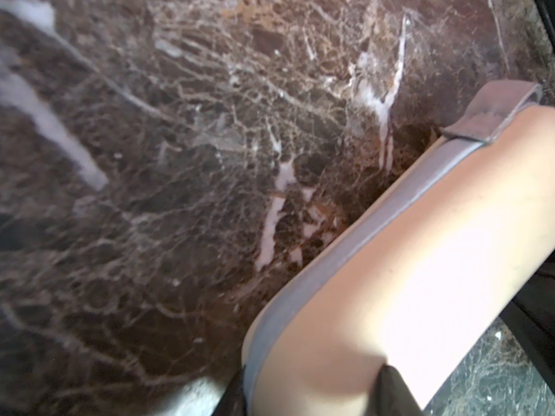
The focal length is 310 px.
For the beige sleeve, give the up-or-down offset from the gripper's boresight in the wrist image. Answer: 24 mm up
How far should you strafe to line up with the beige sleeve? Answer: 33 mm right
Along the viewing direction, how far away is the beige sleeve? Answer: 93 mm
